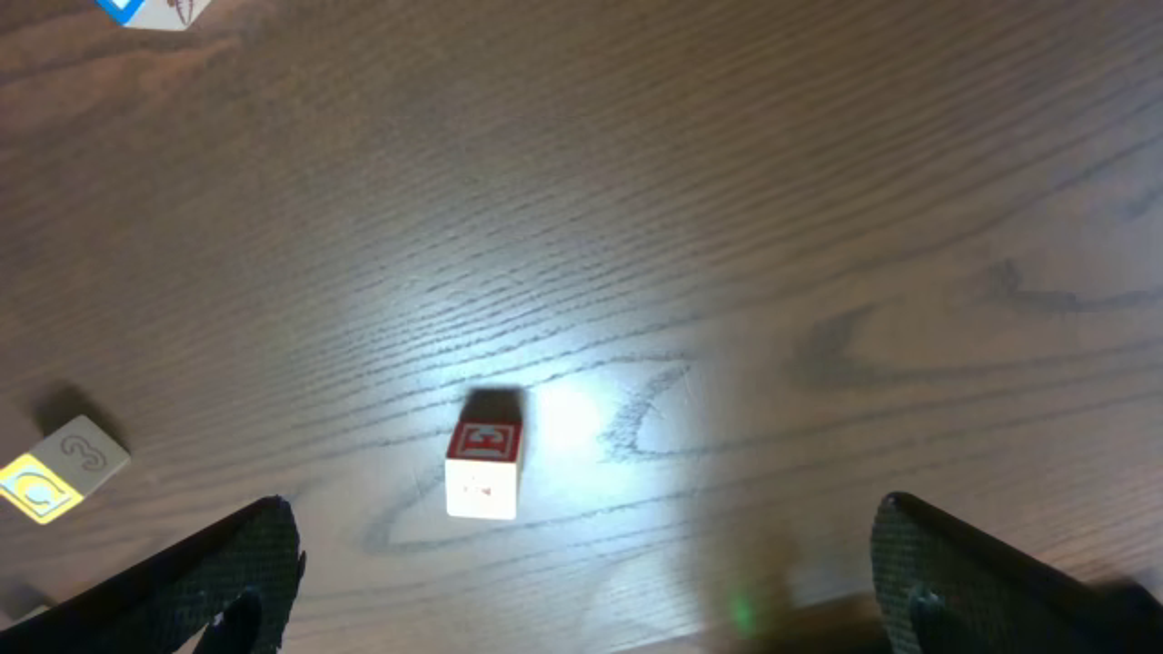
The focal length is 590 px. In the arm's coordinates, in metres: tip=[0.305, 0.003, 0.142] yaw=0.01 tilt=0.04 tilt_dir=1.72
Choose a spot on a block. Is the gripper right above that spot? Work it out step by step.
Block: at (55, 475)
Where the gripper would land: (580, 265)
Offset right in the image: about -0.225 m
Offset up in the image: about -0.087 m
Image right, in the arm's axes = (cos(yaw), sin(yaw)) = (cos(0.01), sin(0.01)) = (1.000, 0.010)
Image up, in the arm's axes = (-sin(yaw), cos(yaw)) = (-0.010, 1.000)
Move = offset right * image right + offset up * image up = -0.225 * (1.000, 0.010) + (-0.087) * (-0.010, 1.000) = (-0.224, -0.089) m
Goal = tip + move = (0.305, 0.003) + (-0.224, -0.089) = (0.081, -0.086) m
Distance to move = sqrt((-0.224)^2 + (-0.089)^2) = 0.241 m
Lined up (within 0.02 m)? 0.241 >= 0.02, so no
